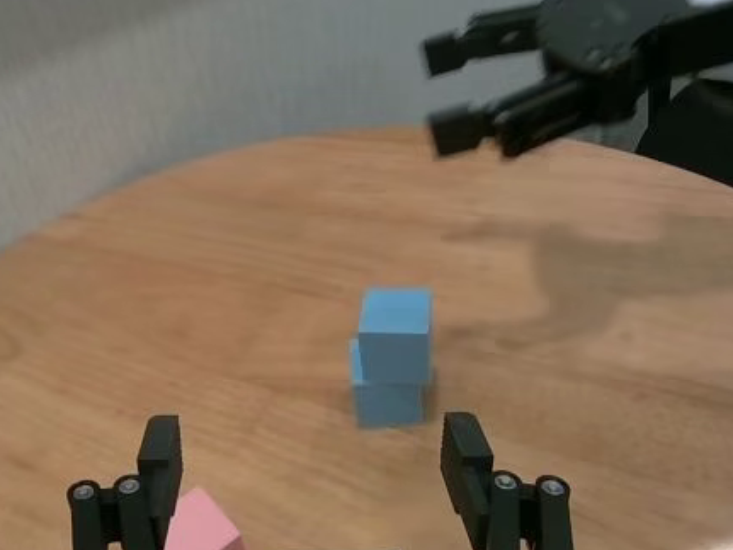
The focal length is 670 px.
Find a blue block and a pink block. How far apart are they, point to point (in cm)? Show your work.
Blue block: at (397, 315), depth ≈ 28.8 cm
Pink block: at (203, 542), depth ≈ 24.8 cm
Gap in the image plane ≈ 11.3 cm
Depth gap = 28.8 - 24.8 = 4.0 cm
Total distance = sqrt(gap in the image plane^2 + depth gap^2) = sqrt(11.3^2 + 4.0^2) = 12.0 cm
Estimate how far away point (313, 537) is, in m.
0.275
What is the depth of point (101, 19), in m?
0.522
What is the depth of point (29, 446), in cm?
34.4
